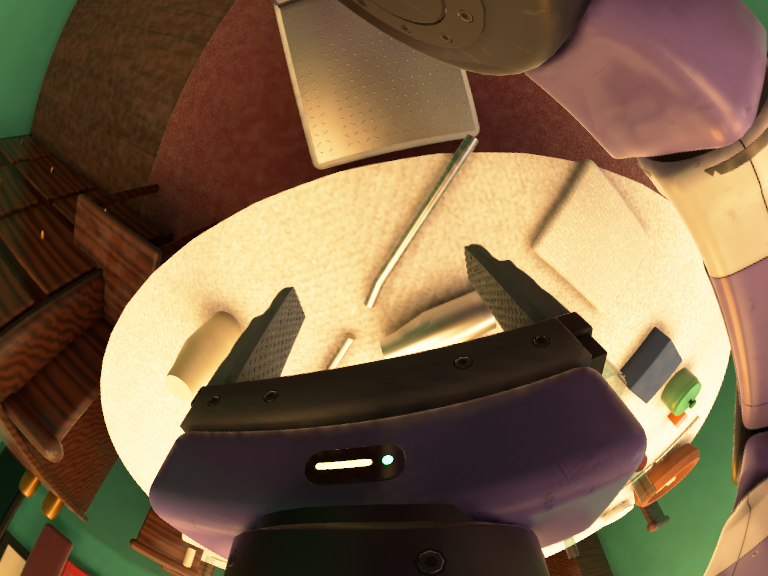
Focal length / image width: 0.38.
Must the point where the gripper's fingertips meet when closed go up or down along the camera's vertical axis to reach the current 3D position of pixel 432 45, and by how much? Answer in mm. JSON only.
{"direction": "up", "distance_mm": 103}

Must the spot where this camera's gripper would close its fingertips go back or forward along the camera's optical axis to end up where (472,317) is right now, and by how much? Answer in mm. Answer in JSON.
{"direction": "forward", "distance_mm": 120}

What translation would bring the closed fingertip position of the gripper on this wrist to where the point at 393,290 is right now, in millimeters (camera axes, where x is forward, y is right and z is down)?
(159, 13, 6)

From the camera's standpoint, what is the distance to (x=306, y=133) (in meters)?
0.767

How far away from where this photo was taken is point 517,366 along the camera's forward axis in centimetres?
6.0

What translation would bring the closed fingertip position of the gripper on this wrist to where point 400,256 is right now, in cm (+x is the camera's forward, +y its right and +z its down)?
(13.1, 2.0, -3.1)

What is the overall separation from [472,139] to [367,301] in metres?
0.211

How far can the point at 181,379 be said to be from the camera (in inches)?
9.45

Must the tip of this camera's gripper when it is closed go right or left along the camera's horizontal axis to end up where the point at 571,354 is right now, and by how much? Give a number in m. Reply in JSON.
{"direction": "right", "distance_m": 0.045}

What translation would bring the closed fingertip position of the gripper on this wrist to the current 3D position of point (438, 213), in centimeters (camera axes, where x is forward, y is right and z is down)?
(12.3, 6.1, -7.8)

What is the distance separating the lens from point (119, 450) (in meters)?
0.556

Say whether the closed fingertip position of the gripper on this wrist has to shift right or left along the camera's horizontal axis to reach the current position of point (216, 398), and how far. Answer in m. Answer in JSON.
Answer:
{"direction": "left", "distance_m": 0.048}

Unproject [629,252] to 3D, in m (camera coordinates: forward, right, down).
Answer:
(0.307, 0.341, -0.049)

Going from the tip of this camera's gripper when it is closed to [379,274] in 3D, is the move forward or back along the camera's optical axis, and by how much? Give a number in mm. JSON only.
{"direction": "forward", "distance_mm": 139}

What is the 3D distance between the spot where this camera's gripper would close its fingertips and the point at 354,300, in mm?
168

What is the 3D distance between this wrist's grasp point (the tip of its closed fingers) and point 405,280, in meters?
0.157

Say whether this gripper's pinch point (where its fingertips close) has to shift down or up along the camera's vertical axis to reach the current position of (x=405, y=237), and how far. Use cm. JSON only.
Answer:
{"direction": "up", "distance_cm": 5.0}

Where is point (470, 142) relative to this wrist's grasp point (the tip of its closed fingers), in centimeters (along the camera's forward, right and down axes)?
(8.0, 9.0, -14.5)
